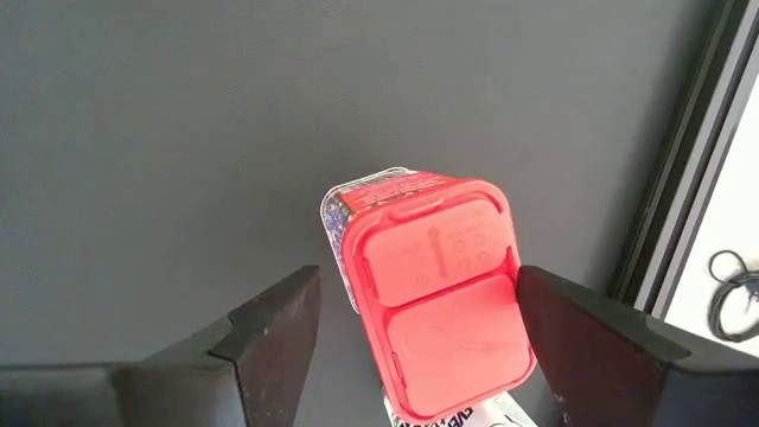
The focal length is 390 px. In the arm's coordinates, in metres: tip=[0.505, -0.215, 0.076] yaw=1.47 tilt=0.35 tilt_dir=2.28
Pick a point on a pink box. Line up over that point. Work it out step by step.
Pink box: at (433, 291)
Spot straight below the gripper: (418, 281)
Error right in the image ≈ 0.002 m
Error up in the image ≈ -0.002 m
Image right, in the arm's axes = (cos(yaw), sin(yaw)) = (cos(1.47), sin(1.47)) = (0.101, 0.995)
Image up, in the arm's axes = (-sin(yaw), cos(yaw)) = (-0.995, 0.101)
Move = error right * image right + error up * image up = 0.002 * (0.101, 0.995) + (-0.002) * (-0.995, 0.101) = (0.002, 0.002) m
Target = tip + move = (0.505, -0.215) + (0.002, 0.002) = (0.507, -0.213) m
Length of the move = sqrt(0.002^2 + 0.002^2) = 0.003 m
Already lined up (within 0.02 m)? 0.003 < 0.02, so yes
